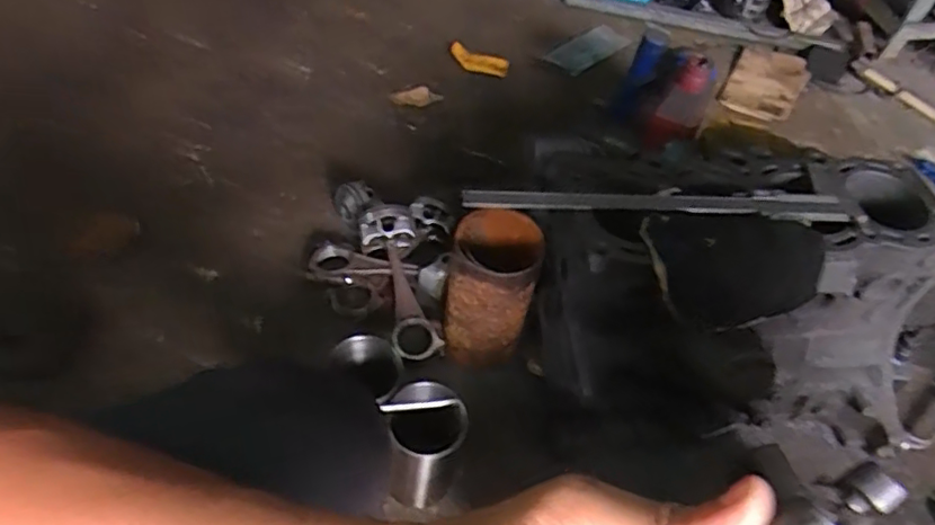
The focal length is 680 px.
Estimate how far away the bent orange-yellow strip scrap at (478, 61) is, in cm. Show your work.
Endpoints: (448, 50), (507, 72)
True span ≈ 11.4 cm
Span in pixels = √((507 - 448)² + (72 - 50)²) = 63 px
Distance from the camera = focal length × true span / span in pixels = 680 × 11.4 / 63 = 123.0 cm
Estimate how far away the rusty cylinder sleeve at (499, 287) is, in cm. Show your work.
Endpoints: (502, 208), (476, 366)
True span ≈ 18.9 cm
Span in pixels = √((502 - 476)² + (366 - 208)²) = 160 px
Distance from the camera = focal length × true span / span in pixels = 680 × 18.9 / 160 = 80.3 cm
